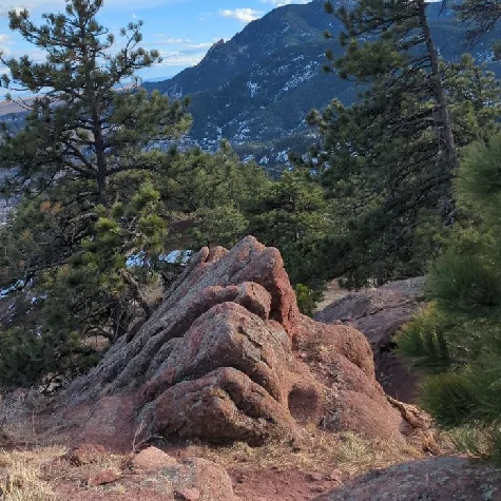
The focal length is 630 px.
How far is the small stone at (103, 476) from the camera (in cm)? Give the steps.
Endpoints: (87, 482), (120, 473)
Physical size ≈ 35.5 cm
Apparent size = √((120 - 87)² + (482 - 473)²) = 34 px
Depth = focal length · physical size / apparent size = 630 · 35.5 / 34 = 657.8 cm
